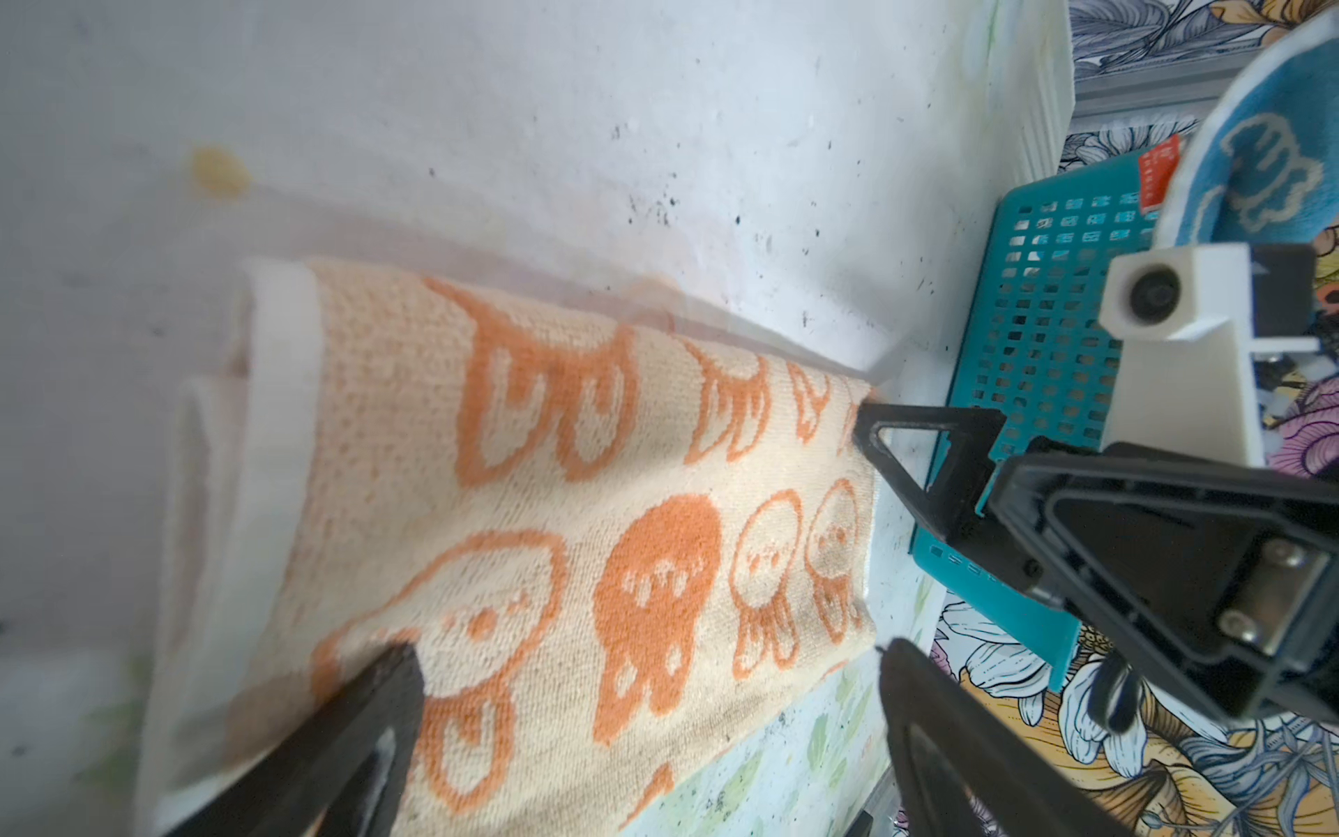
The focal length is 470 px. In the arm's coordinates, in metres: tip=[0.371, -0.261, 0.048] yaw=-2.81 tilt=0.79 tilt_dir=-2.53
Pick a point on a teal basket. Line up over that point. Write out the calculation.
Teal basket: pixel (1039, 358)
Going straight down, the gripper lands at: (573, 610)
Error right in the picture ≈ 0.357 m
Error up in the picture ≈ 0.017 m
Picture right, in the arm's axes = (cos(yaw), sin(yaw)) = (cos(-2.81), sin(-2.81)) = (-0.946, -0.326)
Picture up, in the arm's axes = (-sin(yaw), cos(yaw)) = (0.326, -0.946)
Move = error right × picture right + error up × picture up = 0.357 × (-0.946, -0.326) + 0.017 × (0.326, -0.946) = (-0.332, -0.132) m
Goal = tip + move = (0.371, -0.261) + (-0.332, -0.132) = (0.039, -0.393) m
Length of the move = √((-0.332)² + (-0.132)²) = 0.357 m
Lined up to begin with (within 0.02 m)? 0.357 ≥ 0.02, so no
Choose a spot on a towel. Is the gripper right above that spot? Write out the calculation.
Towel: pixel (569, 498)
Going straight down, the gripper lands at: (573, 610)
Error right in the picture ≈ -0.002 m
Error up in the picture ≈ 0.029 m
Picture right, in the arm's axes = (cos(yaw), sin(yaw)) = (cos(-2.81), sin(-2.81)) = (-0.946, -0.326)
Picture up, in the arm's axes = (-sin(yaw), cos(yaw)) = (0.326, -0.946)
Move = error right × picture right + error up × picture up = -0.002 × (-0.946, -0.326) + 0.029 × (0.326, -0.946) = (0.011, -0.027) m
Goal = tip + move = (0.371, -0.261) + (0.011, -0.027) = (0.382, -0.288) m
Length of the move = √(0.011² + (-0.027)²) = 0.029 m
Lined up (within 0.02 m)? 0.029 ≥ 0.02, so no
